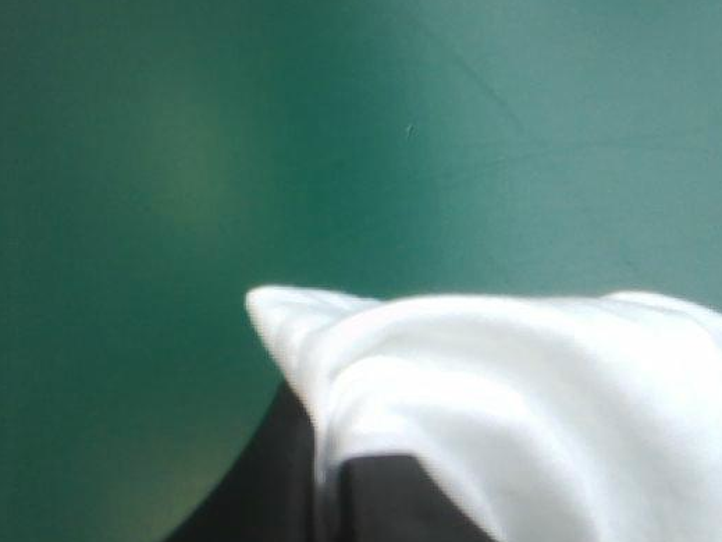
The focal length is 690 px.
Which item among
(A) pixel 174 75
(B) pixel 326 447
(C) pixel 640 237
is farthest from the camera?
(A) pixel 174 75

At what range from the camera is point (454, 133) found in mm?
284

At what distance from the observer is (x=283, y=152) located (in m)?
0.300

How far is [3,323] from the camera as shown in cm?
30.8

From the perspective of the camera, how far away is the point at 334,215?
0.287m

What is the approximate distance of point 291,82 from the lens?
30.9 centimetres

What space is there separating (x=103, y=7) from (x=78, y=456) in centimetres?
22.3

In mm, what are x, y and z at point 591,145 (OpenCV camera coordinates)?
(89, -49, 271)

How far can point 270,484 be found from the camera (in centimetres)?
8.3

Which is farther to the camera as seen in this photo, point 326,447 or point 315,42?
point 315,42

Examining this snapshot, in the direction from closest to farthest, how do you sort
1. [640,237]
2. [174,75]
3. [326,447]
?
1. [326,447]
2. [640,237]
3. [174,75]

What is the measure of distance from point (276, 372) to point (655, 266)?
14.7cm

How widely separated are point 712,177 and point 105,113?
0.867 ft

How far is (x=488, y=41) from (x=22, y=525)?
0.278 metres

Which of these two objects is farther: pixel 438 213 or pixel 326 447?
pixel 438 213

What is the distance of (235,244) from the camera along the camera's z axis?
11.53 inches

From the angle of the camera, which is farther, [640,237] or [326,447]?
[640,237]

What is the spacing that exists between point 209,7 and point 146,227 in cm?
11.5

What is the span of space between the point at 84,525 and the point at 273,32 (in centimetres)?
22.9

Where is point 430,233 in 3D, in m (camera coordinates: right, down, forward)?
(0.028, -0.015, 0.275)

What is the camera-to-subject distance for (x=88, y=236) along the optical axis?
0.310m

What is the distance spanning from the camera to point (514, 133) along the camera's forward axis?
0.915ft

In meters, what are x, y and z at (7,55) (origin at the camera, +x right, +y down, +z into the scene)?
(-0.186, -0.114, 0.352)
